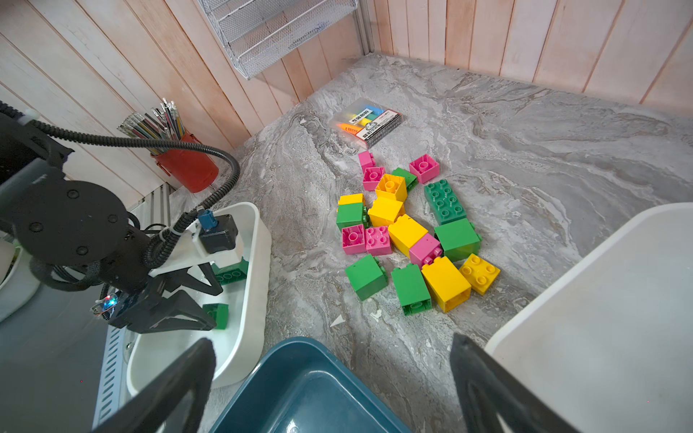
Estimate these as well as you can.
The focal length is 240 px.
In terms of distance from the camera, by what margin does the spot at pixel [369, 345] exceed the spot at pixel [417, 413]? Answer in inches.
1.9 inches.
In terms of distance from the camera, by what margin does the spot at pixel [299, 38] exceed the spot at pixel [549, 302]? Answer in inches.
16.3 inches.
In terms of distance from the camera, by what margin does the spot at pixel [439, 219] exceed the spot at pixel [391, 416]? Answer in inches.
5.3 inches.
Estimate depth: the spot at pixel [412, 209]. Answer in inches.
14.1 inches.
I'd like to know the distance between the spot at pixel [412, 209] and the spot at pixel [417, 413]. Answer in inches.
8.9 inches.
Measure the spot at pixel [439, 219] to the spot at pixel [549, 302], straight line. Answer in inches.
5.5 inches.
